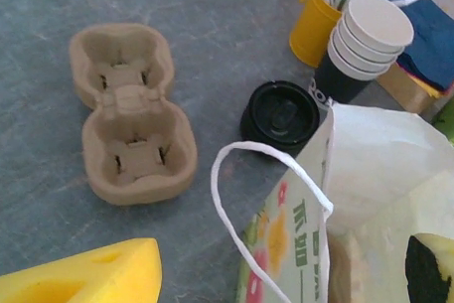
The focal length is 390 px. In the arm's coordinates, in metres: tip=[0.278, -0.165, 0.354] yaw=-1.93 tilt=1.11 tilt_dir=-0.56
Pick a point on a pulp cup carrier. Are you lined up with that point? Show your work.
Pulp cup carrier: pixel (127, 110)
Spot straight below the gripper: below the picture
Gap right in the picture ≈ -0.070 m
Gap up in the picture ≈ 0.211 m
Picture right, in the arm's axes = (cos(yaw), sin(yaw)) = (cos(-1.93), sin(-1.93)) = (-0.352, -0.936)
Picture up, in the arm's axes = (-sin(yaw), cos(yaw)) = (0.936, -0.352)
Move = gap right × picture right + gap up × picture up = -0.070 × (-0.352, -0.936) + 0.211 × (0.936, -0.352) = (0.222, -0.009) m
Target = tip + move = (0.278, -0.165) + (0.222, -0.009) = (0.500, -0.174) m
Distance to move = √(0.222² + (-0.009)²) = 0.222 m
Lined up (within 0.02 m)? 0.222 ≥ 0.02, so no
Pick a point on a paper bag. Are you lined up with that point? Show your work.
Paper bag: pixel (400, 180)
Spot straight below the gripper: below the picture
Gap right in the picture ≈ 0.154 m
Gap up in the picture ≈ 0.109 m
Picture right, in the arm's axes = (cos(yaw), sin(yaw)) = (cos(-1.93), sin(-1.93)) = (-0.352, -0.936)
Picture up, in the arm's axes = (-sin(yaw), cos(yaw)) = (0.936, -0.352)
Move = gap right × picture right + gap up × picture up = 0.154 × (-0.352, -0.936) + 0.109 × (0.936, -0.352) = (0.048, -0.183) m
Target = tip + move = (0.278, -0.165) + (0.048, -0.183) = (0.326, -0.348) m
Distance to move = √(0.048² + (-0.183)²) = 0.189 m
Lined up (within 0.02 m)? 0.189 ≥ 0.02, so no
